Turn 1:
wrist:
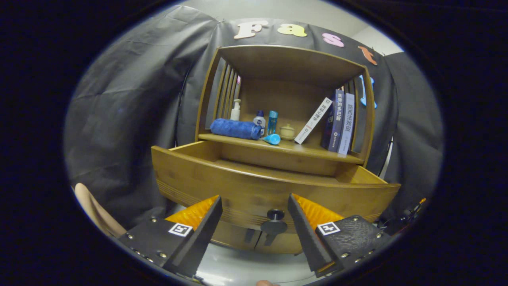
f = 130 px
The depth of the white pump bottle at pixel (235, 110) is sixty centimetres.
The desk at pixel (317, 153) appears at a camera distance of thirty-four centimetres.
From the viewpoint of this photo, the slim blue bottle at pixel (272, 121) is fifty-nine centimetres away.
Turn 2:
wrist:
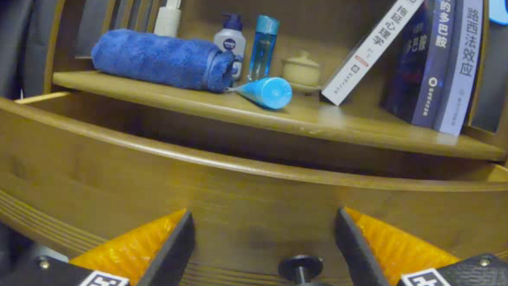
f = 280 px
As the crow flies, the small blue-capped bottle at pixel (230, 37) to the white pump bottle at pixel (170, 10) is thirteen centimetres.
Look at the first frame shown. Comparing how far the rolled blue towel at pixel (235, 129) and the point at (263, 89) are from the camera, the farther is the point at (263, 89).
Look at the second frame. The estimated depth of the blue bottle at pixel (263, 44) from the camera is forty-seven centimetres.
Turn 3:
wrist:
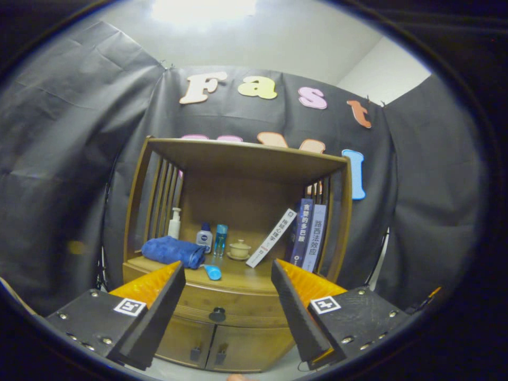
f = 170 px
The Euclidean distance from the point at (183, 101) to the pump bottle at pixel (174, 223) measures eighty-five centimetres.
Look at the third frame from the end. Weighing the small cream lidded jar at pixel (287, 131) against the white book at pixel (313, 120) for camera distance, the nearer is the white book.
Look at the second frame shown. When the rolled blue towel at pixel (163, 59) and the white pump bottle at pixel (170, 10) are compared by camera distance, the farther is the white pump bottle.
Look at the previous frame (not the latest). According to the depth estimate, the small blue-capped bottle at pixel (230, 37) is forty-eight centimetres from the camera.
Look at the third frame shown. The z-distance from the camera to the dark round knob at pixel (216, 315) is twenty-seven centimetres.
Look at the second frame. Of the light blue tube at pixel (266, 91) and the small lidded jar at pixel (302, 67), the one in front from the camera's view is the light blue tube.
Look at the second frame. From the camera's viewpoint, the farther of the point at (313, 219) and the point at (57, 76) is the point at (57, 76).
